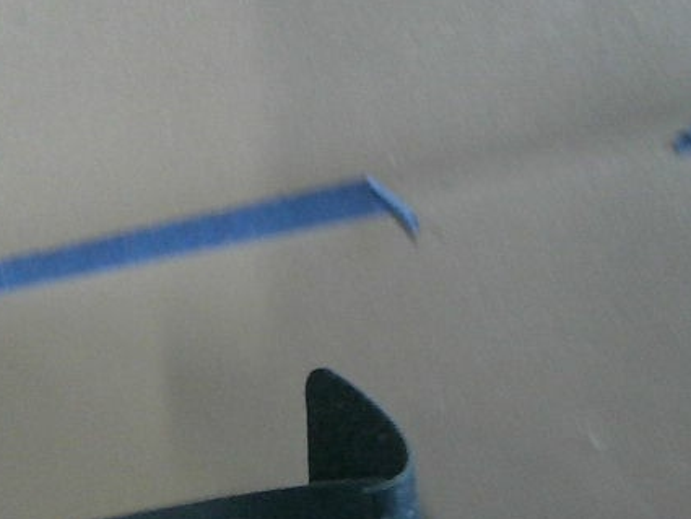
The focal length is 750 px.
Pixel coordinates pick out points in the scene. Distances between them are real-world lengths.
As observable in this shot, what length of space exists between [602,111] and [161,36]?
0.407 feet

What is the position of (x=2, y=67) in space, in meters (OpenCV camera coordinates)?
(-0.109, -0.061, 0.239)

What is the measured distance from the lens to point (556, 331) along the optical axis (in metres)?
0.177

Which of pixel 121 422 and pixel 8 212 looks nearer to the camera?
pixel 121 422

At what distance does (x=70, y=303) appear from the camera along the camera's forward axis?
0.727 feet

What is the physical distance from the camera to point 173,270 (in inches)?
8.26

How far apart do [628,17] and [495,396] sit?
0.094 metres

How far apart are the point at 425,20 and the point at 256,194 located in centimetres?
6.3

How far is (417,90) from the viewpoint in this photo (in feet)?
0.627

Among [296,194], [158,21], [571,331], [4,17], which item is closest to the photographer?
[571,331]

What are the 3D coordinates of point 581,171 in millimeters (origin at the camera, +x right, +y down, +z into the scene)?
(55, -21, 177)

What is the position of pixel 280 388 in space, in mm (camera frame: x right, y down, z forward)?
(-17, 34, 197)

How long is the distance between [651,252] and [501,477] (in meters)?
0.063

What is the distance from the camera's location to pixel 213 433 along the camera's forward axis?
202mm

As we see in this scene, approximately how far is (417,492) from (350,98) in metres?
0.102

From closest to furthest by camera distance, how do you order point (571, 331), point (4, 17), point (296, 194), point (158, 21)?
1. point (571, 331)
2. point (296, 194)
3. point (158, 21)
4. point (4, 17)

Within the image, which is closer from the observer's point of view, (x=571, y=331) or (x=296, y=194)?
(x=571, y=331)

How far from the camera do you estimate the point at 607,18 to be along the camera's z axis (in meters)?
0.177

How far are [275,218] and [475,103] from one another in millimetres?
59

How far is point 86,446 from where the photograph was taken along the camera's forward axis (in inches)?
8.54

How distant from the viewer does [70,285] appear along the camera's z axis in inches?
8.75

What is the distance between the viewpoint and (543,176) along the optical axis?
7.08 inches
